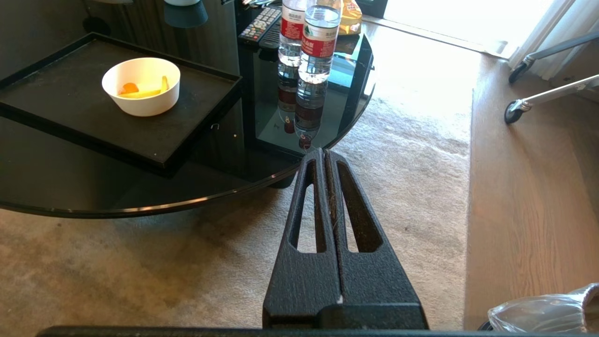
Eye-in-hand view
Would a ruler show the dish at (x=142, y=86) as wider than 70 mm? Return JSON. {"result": true}
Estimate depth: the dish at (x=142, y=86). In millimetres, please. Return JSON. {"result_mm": 539}
